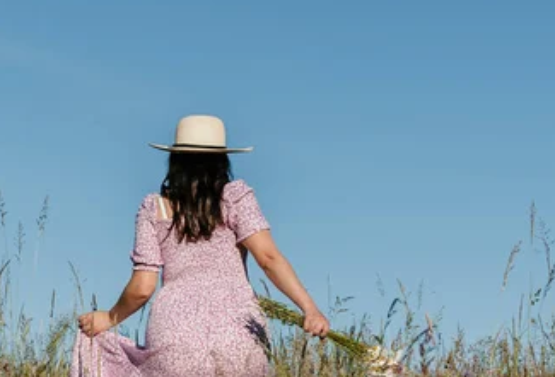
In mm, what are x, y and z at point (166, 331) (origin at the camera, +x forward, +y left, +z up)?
(5613, 601, -778)

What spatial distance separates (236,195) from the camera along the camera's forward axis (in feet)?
19.2

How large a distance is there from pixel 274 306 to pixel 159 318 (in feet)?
2.30

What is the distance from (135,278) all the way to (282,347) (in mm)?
1443

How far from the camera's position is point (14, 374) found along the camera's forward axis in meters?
4.99

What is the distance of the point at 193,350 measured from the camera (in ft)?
18.3

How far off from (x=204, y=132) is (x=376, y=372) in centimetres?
182

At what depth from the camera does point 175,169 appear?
5.96 metres

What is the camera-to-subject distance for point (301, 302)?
5.62 m

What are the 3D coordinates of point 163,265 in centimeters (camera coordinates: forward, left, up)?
(585, 65, -43)

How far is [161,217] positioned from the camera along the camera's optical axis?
19.2ft

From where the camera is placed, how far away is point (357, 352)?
17.8ft

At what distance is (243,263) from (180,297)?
0.46m

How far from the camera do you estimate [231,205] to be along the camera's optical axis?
19.2ft

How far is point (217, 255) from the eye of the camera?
580 cm

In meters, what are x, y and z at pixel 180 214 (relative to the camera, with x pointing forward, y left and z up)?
(5.83, 0.55, -0.14)

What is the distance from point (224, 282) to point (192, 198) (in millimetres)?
513

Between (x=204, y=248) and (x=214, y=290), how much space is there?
0.26 m
